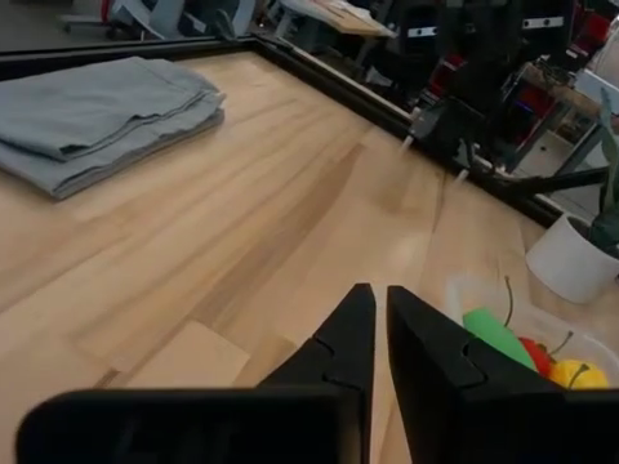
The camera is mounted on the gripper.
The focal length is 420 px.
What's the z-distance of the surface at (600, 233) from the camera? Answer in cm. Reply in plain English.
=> I'd say 48.3 centimeters.
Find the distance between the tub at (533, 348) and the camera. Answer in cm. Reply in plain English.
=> It's roughly 31.2 centimeters from the lens.
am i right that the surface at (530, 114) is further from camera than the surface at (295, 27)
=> Yes
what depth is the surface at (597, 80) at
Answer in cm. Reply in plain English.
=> Maybe 204.3 centimeters.
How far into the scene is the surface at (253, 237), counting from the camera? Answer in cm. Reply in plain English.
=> It's about 34.2 centimeters away.
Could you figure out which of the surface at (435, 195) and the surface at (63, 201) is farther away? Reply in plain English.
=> The surface at (435, 195), by depth.
